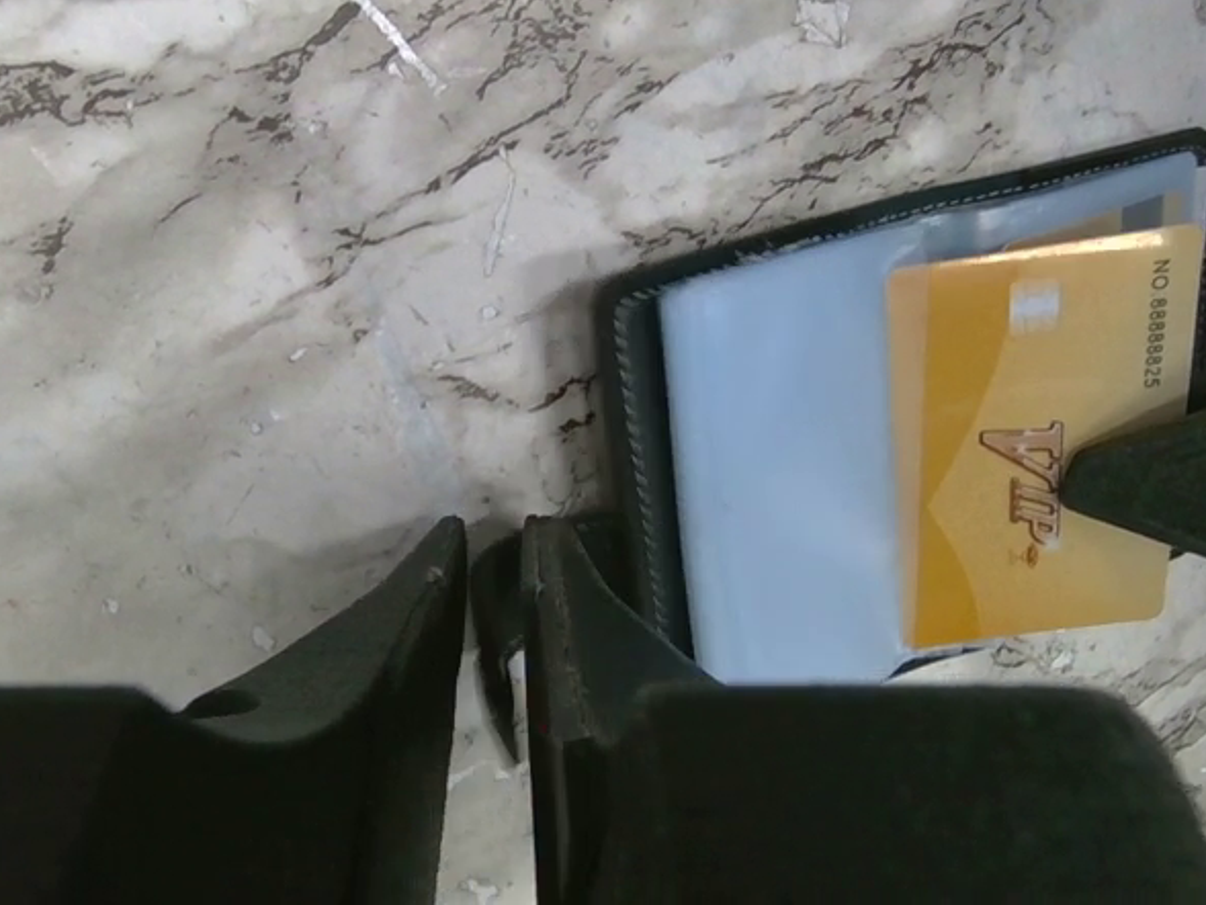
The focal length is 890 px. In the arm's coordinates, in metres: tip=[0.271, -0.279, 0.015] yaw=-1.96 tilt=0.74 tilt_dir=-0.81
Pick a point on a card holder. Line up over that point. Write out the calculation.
Card holder: pixel (629, 299)
Where the gripper would land: (486, 525)
Error right in the picture: about 0.020 m
Error up in the picture: about 0.039 m
Picture right, in the arm's axes = (cos(yaw), sin(yaw)) = (cos(-1.96), sin(-1.96)) = (-0.379, -0.925)
Picture up, in the arm's axes = (-sin(yaw), cos(yaw)) = (0.925, -0.379)
Move = error right * picture right + error up * picture up = 0.020 * (-0.379, -0.925) + 0.039 * (0.925, -0.379) = (0.028, -0.033) m
Goal = tip + move = (0.271, -0.279) + (0.028, -0.033) = (0.299, -0.312) m
Length of the move = sqrt(0.028^2 + (-0.033)^2) = 0.043 m
Lined up before the move (within 0.02 m)? 0.043 >= 0.02, so no
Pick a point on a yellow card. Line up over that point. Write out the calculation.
Yellow card: pixel (1039, 332)
Where the gripper would land: (486, 525)
Error right in the picture: about 0.101 m
Error up in the picture: about 0.032 m
Picture right, in the arm's axes = (cos(yaw), sin(yaw)) = (cos(-1.96), sin(-1.96)) = (-0.379, -0.925)
Picture up, in the arm's axes = (-sin(yaw), cos(yaw)) = (0.925, -0.379)
Move = error right * picture right + error up * picture up = 0.101 * (-0.379, -0.925) + 0.032 * (0.925, -0.379) = (-0.009, -0.106) m
Goal = tip + move = (0.271, -0.279) + (-0.009, -0.106) = (0.262, -0.385) m
Length of the move = sqrt((-0.009)^2 + (-0.106)^2) = 0.106 m
Lined up before the move (within 0.02 m)? 0.106 >= 0.02, so no
